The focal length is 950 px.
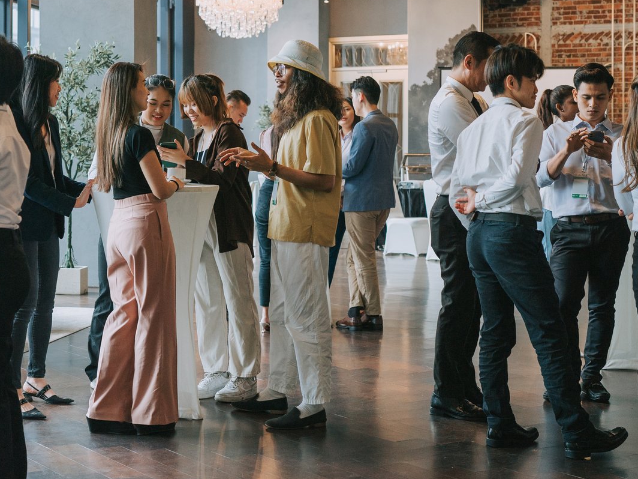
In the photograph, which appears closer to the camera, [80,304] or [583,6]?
[80,304]

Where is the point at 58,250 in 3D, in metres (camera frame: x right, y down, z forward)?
(-1.30, 0.06, 4.67)

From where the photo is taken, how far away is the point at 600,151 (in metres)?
4.37

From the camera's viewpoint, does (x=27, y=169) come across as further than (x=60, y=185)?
No

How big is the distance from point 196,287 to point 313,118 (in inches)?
47.2

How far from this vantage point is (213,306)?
4909 millimetres

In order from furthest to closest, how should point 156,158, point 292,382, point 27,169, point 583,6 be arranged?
point 583,6 → point 292,382 → point 156,158 → point 27,169

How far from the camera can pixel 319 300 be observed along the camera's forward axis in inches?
168

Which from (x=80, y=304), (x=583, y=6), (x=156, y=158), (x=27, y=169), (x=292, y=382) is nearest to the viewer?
(x=27, y=169)

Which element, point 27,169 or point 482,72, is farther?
point 482,72

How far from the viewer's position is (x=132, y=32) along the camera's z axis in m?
8.95

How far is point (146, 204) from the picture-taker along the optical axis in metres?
4.00

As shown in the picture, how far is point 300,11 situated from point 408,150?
3.12 metres

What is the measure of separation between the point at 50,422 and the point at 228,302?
104cm

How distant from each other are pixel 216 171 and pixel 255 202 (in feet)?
14.0

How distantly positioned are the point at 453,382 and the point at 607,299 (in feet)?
3.34

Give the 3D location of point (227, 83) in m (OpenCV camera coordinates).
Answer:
(-1.67, -2.85, 17.21)

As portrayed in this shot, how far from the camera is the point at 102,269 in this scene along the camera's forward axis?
5514 millimetres

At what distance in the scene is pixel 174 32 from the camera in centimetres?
1710

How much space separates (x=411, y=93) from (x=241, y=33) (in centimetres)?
410

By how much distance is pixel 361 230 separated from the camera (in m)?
7.33

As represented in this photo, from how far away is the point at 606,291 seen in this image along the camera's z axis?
510cm

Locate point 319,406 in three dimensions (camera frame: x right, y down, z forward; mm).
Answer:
(-5, 753, 4419)
